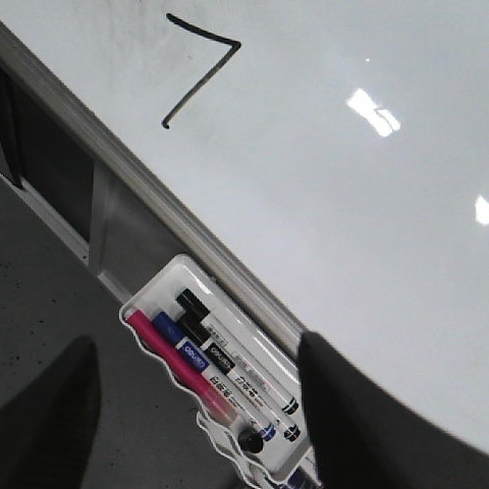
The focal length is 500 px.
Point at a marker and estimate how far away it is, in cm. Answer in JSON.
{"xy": [171, 331], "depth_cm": 43.6}
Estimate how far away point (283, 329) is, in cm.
30.1
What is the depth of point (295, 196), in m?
0.28
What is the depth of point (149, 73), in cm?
29.8
